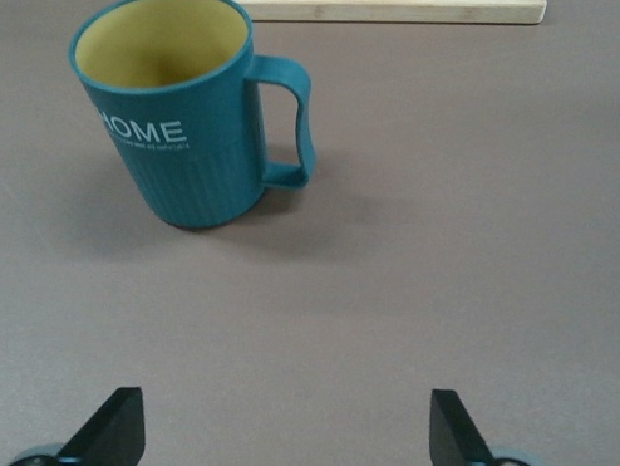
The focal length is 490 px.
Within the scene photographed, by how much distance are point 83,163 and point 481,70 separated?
28.0 centimetres

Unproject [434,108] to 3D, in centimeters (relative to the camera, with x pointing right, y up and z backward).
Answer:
(8.4, 8.3, -32.5)

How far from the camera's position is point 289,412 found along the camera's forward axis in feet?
0.699

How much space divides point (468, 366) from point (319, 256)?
3.63 inches

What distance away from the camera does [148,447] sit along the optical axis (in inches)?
8.18

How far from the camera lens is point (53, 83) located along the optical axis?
0.365 m

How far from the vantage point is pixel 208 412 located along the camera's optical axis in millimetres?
215

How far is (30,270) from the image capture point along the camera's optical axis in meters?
0.265

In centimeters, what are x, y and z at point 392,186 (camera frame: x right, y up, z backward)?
(4.9, 2.7, -28.7)

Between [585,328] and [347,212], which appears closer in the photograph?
[585,328]

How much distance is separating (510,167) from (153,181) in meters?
0.205

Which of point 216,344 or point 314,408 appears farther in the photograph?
point 216,344

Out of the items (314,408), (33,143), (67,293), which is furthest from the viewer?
(33,143)

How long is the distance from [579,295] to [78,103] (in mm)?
342

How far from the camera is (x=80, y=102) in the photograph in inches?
13.77

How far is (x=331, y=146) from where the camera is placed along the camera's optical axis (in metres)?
0.309

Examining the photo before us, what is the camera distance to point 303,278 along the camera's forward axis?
253 millimetres

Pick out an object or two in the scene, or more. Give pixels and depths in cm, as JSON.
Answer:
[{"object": "ribbed teal cup", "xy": [191, 111], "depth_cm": 21.1}]
